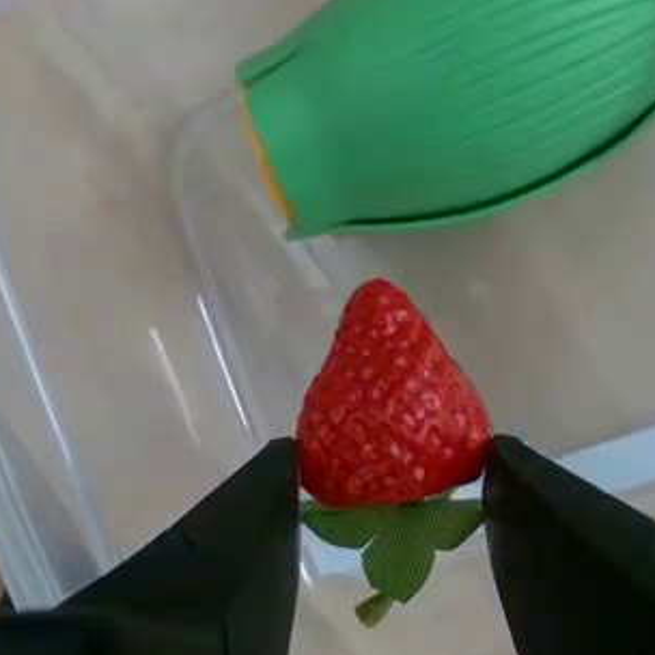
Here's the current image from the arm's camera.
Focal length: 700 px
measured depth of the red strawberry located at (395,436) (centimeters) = 9.8
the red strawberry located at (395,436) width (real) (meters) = 0.025
